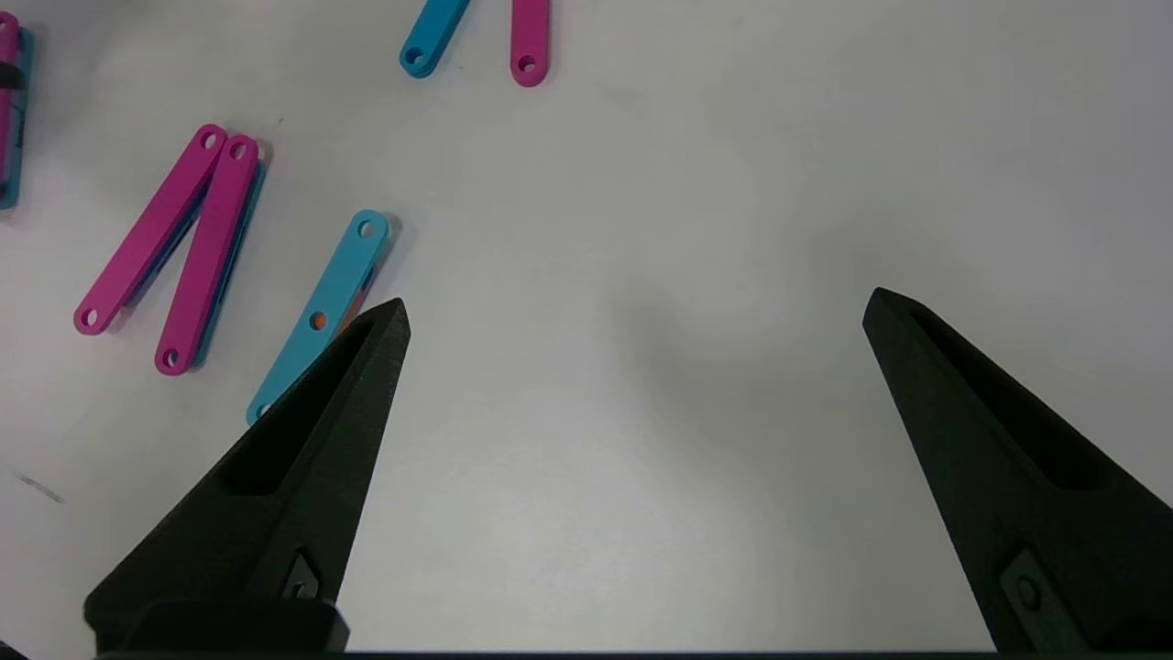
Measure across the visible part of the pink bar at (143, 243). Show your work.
True size ≈ 12.9 cm
Endpoints: (84, 332), (221, 129)
Apparent size = √((221 - 84)² + (332 - 129)²) = 245 px
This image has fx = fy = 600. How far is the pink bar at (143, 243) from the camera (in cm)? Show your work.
Depth = focal length · true size / apparent size = 600 · 12.9 / 245 = 31.6 cm
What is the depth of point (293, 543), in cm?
7.6
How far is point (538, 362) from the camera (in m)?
0.274
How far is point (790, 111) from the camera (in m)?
0.273
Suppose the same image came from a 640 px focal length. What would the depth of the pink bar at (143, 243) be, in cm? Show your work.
Depth = focal length · true size / apparent size = 640 · 12.9 / 245 = 33.7 cm
